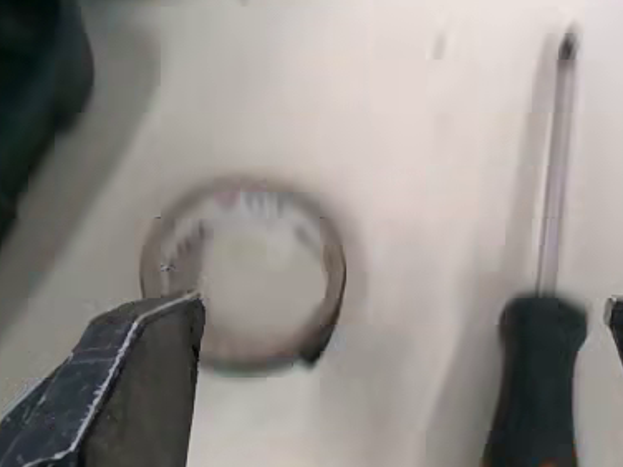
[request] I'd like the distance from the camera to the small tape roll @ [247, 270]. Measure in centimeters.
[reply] About 16.0 centimeters.
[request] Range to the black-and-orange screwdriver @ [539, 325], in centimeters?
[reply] About 15.7 centimeters.
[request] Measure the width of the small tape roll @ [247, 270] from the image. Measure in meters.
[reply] About 0.049 meters.
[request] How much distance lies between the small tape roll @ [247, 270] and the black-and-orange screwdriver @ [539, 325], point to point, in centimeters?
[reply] About 7.2 centimeters.
